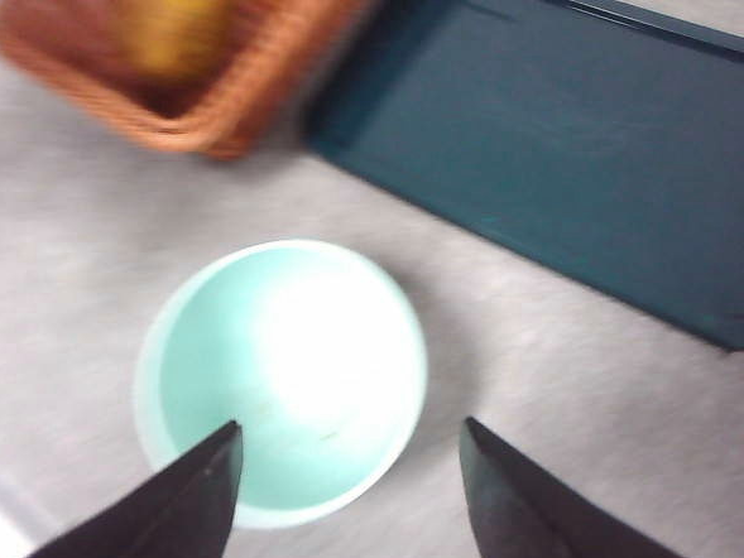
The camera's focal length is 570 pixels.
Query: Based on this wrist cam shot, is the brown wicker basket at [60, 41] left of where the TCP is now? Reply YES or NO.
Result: YES
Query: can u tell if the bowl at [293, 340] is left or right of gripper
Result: Left
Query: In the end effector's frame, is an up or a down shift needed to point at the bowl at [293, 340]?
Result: Down
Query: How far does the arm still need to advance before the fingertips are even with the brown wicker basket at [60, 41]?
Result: Roughly 30.5 centimetres
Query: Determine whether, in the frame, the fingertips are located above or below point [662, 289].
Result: Below
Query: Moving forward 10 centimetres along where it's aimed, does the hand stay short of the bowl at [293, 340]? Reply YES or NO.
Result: YES
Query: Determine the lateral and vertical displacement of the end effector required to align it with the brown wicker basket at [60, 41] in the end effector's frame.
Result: 18.9 centimetres to the left, then 9.6 centimetres up
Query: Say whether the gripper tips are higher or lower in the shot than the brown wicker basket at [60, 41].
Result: Lower
